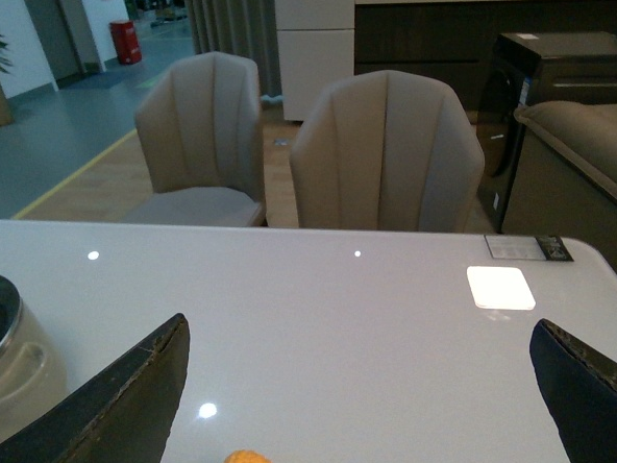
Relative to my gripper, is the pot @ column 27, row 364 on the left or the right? left
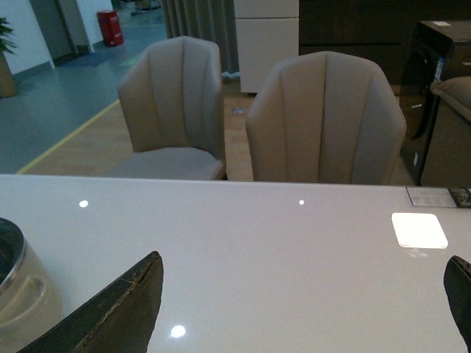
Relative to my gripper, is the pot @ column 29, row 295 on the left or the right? left
